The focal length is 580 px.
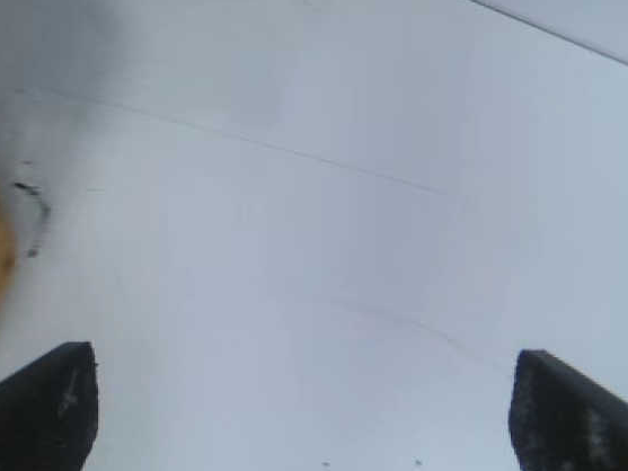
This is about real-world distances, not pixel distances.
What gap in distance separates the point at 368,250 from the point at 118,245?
0.415 feet

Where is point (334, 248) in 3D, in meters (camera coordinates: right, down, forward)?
(0.010, 0.007, 0.296)

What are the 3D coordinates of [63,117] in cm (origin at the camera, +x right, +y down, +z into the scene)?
(-12.6, -5.9, 29.2)

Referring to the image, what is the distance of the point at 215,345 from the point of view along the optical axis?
0.292 m

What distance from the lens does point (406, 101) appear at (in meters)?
0.299

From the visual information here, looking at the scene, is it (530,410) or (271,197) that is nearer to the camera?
(530,410)

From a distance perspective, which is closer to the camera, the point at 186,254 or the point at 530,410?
the point at 530,410

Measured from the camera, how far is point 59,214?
0.291m

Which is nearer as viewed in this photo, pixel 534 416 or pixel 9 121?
pixel 534 416

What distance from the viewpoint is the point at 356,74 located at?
298mm

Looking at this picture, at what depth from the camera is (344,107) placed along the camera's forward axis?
298 millimetres

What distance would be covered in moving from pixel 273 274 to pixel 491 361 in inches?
4.72

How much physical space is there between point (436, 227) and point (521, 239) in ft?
0.144

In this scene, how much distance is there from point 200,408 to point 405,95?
19.1 centimetres

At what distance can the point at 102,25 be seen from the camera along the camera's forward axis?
0.293 metres

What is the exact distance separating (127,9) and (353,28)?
0.115m

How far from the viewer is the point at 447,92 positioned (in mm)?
300

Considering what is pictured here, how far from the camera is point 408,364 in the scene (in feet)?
0.972

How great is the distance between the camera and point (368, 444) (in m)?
0.295

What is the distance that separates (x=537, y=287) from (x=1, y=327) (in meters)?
0.271

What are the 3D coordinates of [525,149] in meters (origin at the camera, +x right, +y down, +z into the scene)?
(0.109, -0.044, 0.301)
